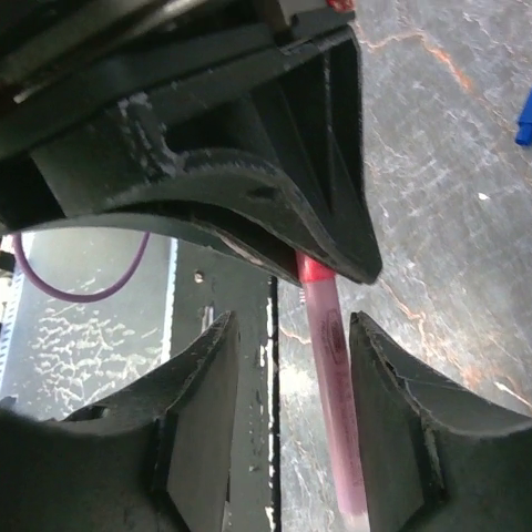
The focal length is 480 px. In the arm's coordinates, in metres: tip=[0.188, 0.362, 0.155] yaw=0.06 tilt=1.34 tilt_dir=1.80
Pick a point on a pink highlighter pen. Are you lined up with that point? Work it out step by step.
Pink highlighter pen: pixel (320, 293)
Where the gripper would land if lowered straight down: (295, 321)
Gap right in the picture: about 0.007 m
Gap up in the picture: about 0.009 m
Picture right, in the arm's axes = (cos(yaw), sin(yaw)) = (cos(0.06), sin(0.06)) = (0.998, 0.060)
Picture up, in the arm's axes = (-sin(yaw), cos(yaw)) = (-0.060, 0.998)
Move = gap right * picture right + gap up * picture up = 0.007 * (0.998, 0.060) + 0.009 * (-0.060, 0.998) = (0.006, 0.009) m
New position = tip + move = (0.188, 0.362) + (0.006, 0.009) = (0.194, 0.371) m
Distance to move = sqrt(0.006^2 + 0.009^2) = 0.011 m
Lined up (within 0.02 m)? 0.011 < 0.02, so yes
